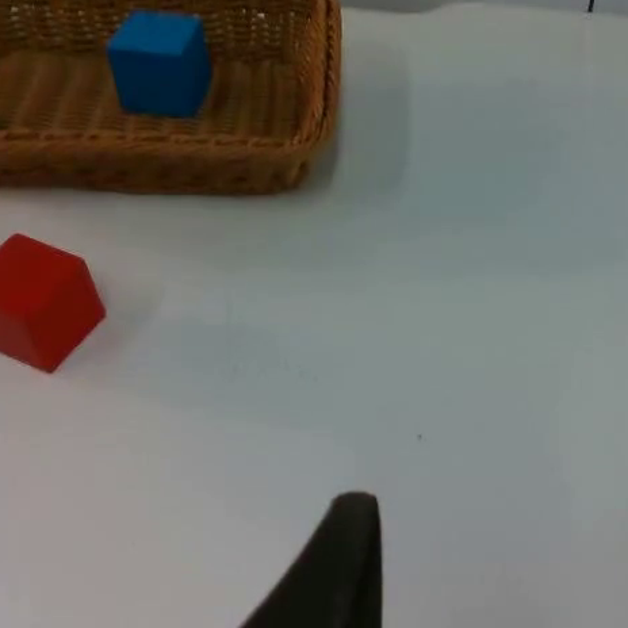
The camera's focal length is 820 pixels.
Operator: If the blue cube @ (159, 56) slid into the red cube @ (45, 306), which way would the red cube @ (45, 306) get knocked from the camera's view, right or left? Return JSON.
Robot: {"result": "left"}
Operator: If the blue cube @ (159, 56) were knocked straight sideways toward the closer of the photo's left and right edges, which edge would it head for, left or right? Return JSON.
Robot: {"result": "left"}
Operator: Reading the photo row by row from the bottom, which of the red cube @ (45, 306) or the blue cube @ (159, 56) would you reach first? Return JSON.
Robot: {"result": "the red cube"}
